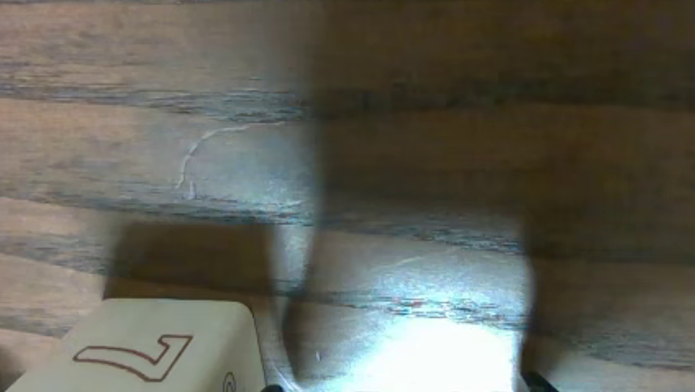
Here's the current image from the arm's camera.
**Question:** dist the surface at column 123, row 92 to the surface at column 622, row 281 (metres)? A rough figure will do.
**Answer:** 0.08 meters

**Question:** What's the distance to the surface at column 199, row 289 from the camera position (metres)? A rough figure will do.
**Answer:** 0.10 meters

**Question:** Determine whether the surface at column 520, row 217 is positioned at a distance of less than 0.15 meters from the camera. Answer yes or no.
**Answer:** yes

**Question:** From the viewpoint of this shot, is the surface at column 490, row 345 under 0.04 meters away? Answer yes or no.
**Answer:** no

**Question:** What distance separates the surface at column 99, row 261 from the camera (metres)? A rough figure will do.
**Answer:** 0.10 meters

